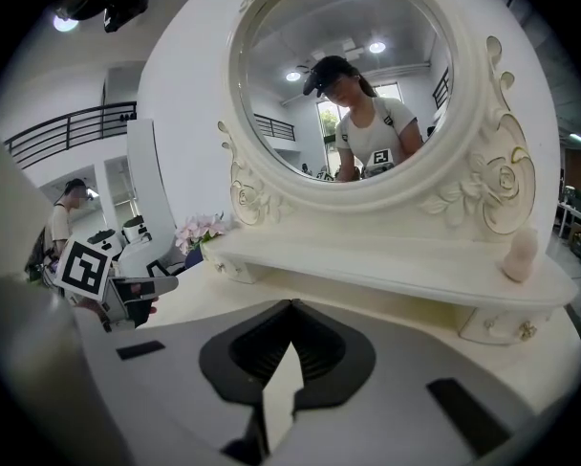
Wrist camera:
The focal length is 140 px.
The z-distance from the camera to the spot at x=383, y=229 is 221mm.
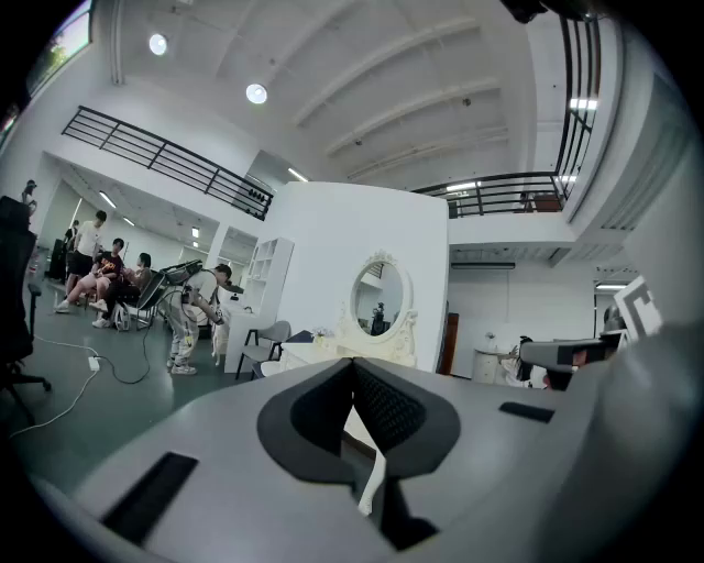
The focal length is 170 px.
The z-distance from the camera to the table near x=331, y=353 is 1184mm.
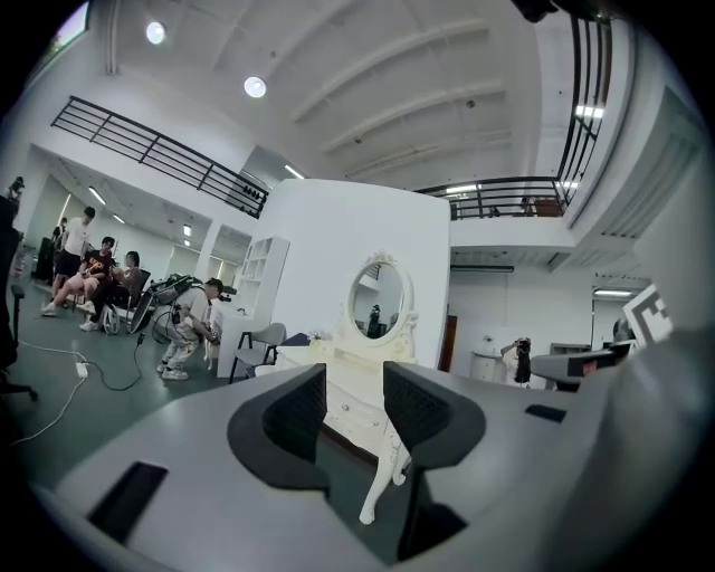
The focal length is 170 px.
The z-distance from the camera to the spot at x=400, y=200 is 1346mm.
